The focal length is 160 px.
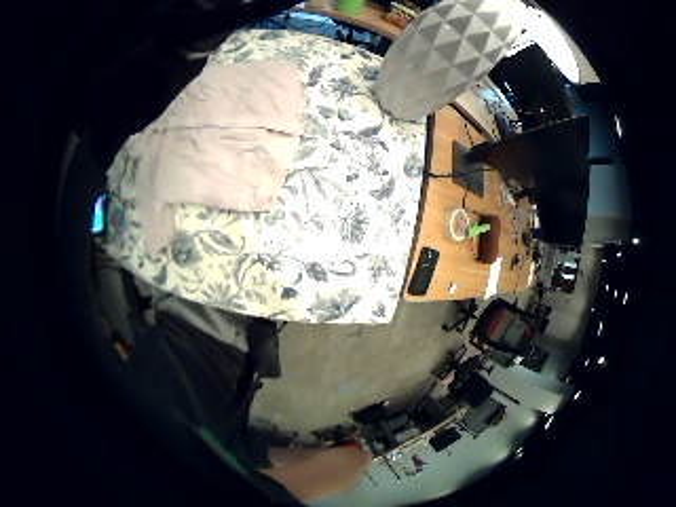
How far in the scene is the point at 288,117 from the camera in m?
0.247

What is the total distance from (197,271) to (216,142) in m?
0.239

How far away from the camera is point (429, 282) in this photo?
42.7 centimetres

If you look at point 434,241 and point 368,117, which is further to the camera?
point 434,241

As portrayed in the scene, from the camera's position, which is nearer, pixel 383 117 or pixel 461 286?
pixel 383 117

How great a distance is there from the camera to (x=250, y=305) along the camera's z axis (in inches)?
11.00

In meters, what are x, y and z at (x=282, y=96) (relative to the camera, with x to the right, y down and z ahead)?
(-0.110, -0.250, 0.235)

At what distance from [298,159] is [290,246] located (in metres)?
0.158

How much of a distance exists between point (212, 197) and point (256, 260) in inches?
5.34

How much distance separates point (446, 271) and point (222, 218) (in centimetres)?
60.0

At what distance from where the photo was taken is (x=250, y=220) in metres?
0.263

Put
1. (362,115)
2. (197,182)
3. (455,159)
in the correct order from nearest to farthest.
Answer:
(197,182)
(362,115)
(455,159)

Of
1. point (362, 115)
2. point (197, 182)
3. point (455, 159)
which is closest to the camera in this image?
point (197, 182)

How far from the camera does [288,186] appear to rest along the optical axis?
0.275 metres

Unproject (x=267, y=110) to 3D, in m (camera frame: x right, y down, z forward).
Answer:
(-0.131, -0.214, 0.231)

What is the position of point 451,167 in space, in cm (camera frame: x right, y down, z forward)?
(33.0, -19.1, 41.4)

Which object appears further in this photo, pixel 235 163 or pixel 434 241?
pixel 434 241

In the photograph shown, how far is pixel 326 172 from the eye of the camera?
11.51 inches

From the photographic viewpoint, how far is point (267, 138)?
242 millimetres

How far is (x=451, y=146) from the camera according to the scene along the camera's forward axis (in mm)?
410

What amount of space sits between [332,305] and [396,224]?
0.218 metres

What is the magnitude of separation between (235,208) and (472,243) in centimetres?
68.3

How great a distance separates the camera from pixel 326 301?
320 millimetres
